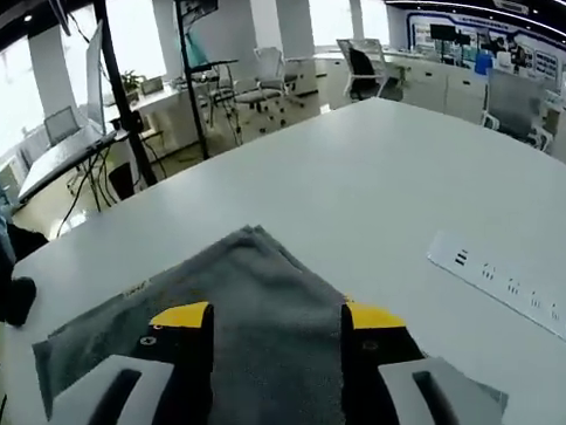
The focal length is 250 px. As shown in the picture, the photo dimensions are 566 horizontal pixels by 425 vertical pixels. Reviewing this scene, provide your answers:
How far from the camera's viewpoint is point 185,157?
249.7 cm

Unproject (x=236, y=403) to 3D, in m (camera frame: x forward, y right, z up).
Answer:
(0.150, -0.034, -0.152)

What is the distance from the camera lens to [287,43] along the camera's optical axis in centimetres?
332.1

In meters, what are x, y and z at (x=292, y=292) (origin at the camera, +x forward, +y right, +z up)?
(0.238, 0.010, -0.080)

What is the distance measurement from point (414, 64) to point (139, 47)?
4.07m

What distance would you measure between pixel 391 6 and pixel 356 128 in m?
7.46

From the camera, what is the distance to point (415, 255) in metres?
0.25

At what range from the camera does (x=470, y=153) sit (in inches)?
16.67

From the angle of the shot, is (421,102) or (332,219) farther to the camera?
(421,102)

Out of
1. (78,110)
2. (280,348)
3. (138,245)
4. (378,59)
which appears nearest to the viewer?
(280,348)

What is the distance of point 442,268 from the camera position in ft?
0.76

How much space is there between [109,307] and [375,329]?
29.0 cm

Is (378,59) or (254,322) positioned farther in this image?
(378,59)

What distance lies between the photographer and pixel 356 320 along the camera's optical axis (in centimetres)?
9.2

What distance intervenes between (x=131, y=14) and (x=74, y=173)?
2807mm

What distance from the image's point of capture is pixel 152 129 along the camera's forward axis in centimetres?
347.9

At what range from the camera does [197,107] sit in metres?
1.53

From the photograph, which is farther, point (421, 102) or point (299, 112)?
point (299, 112)

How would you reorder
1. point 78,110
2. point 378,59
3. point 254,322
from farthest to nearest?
point 78,110, point 378,59, point 254,322

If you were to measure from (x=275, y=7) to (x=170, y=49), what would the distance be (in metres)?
1.94

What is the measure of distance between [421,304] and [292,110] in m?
3.48

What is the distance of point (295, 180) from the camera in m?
0.41

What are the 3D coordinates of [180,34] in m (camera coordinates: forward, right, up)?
(1.198, -0.660, 1.154)
